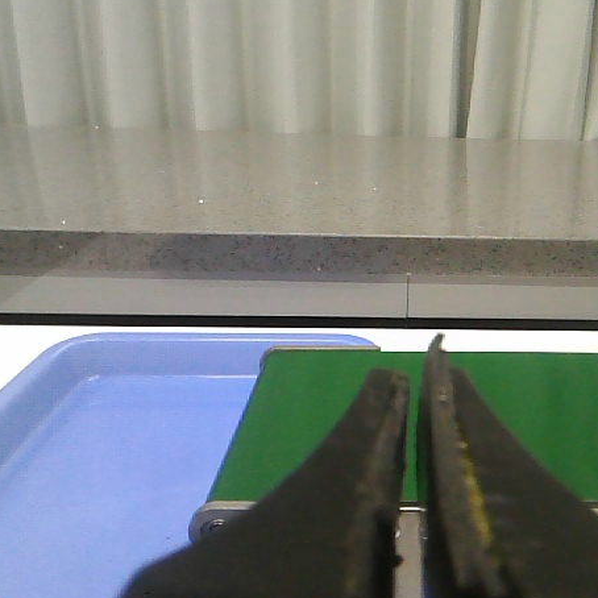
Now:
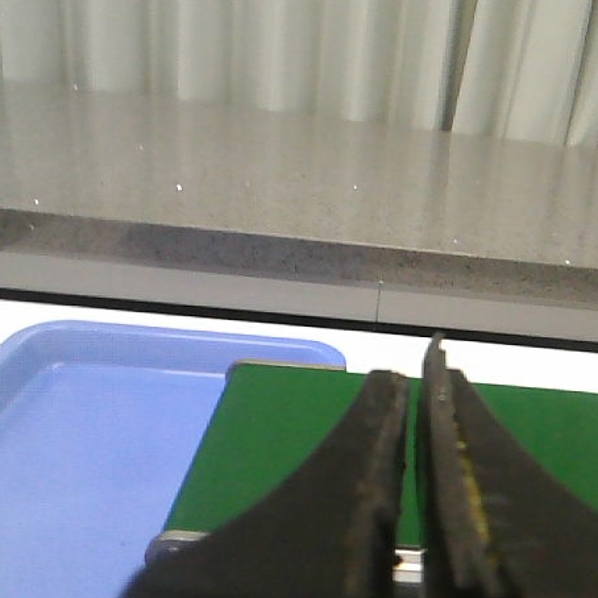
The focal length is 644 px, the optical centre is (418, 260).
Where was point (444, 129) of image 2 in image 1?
[459, 137]
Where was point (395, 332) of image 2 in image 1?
[427, 327]
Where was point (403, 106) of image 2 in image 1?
[416, 116]
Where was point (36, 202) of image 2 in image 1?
[63, 222]
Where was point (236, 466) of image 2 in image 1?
[275, 444]
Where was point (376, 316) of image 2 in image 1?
[406, 312]
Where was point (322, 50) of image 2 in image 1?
[331, 70]
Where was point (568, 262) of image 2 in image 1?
[597, 237]
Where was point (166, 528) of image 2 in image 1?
[209, 501]
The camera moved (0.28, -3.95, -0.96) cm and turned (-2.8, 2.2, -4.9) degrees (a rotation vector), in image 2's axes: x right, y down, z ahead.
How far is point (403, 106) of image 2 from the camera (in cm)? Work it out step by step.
Same point in image 1: (416, 116)
Lens distortion: small
With the camera's turn undone = (416, 116) rotated by (2.8, -2.2, 4.9) degrees = (405, 82)
Parallax in y = 82 - 106 = -24 px
Pixels from centre = 82 - 260 = -178 px
Depth = (focal length * move down - pixels from centre * move ahead) / parallax = (644 * (-3.95) - (-178) * (-0.96)) / (-24) = (-2543.8 - 170.88) / (-24) = -2714.68 / (-24) = 113.1 cm
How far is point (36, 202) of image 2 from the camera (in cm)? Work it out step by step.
Same point in image 1: (63, 222)
Lens distortion: small
With the camera's turn undone = (63, 222) rotated by (2.8, -2.2, 4.9) degrees = (34, 157)
Parallax in y = 157 - 202 = -45 px
Pixels from centre = 157 - 260 = -103 px
Depth = (focal length * move down - pixels from centre * move ahead) / parallax = (644 * (-3.95) - (-103) * (-0.96)) / (-45) = (-2543.8 - 98.88) / (-45) = -2642.68 / (-45) = 58.7 cm
